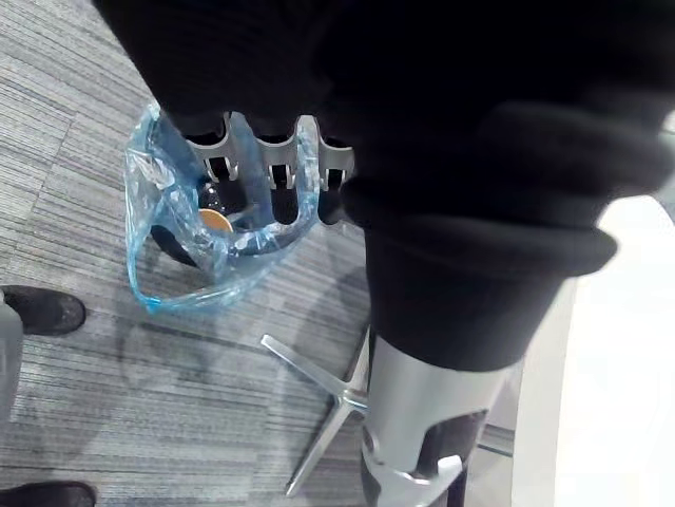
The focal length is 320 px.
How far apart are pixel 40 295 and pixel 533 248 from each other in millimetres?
590

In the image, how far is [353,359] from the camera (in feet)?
2.511

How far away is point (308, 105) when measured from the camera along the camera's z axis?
0.071 m

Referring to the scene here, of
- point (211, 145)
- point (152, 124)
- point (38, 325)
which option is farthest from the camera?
point (38, 325)

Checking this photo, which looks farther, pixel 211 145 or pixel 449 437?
pixel 211 145

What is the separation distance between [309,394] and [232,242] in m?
0.450

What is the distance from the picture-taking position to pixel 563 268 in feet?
0.194

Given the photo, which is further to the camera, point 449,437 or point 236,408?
point 236,408

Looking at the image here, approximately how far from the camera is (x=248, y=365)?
622 mm

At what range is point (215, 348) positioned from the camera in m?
0.589

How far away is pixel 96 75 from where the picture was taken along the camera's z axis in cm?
52.1

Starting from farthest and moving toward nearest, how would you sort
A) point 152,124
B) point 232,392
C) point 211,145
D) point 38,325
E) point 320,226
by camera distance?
point 320,226, point 232,392, point 38,325, point 152,124, point 211,145

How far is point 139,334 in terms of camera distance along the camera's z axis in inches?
20.64

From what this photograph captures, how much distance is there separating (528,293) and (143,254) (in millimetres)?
606

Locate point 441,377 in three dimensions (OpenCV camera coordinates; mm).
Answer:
(21, 26, 71)

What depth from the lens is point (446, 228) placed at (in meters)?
0.057

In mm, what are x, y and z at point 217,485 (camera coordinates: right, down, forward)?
(-231, 397, 571)

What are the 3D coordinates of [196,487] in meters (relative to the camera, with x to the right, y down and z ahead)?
(-0.260, 0.388, 0.551)

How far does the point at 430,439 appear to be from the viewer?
7.9cm

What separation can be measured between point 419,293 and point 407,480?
0.187ft

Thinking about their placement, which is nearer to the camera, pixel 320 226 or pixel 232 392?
pixel 232 392

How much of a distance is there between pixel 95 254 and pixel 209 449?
1.257 ft

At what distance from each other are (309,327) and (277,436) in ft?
0.731
